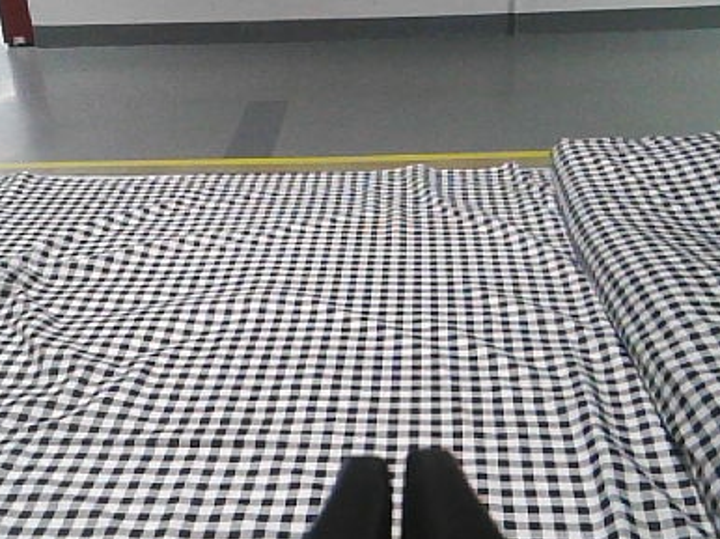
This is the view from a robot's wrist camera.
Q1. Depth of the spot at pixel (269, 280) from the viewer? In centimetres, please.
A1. 118.7 cm, roughly.

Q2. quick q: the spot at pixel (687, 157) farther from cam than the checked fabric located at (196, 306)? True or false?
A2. true

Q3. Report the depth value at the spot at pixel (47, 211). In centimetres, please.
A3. The depth is 143.1 cm.

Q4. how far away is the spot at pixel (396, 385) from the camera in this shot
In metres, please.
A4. Somewhere near 0.956 m.

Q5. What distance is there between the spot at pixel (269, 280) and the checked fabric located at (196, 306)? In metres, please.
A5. Straight line: 0.102 m.

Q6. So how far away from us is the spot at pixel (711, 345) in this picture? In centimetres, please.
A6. I'd say 86.0 cm.

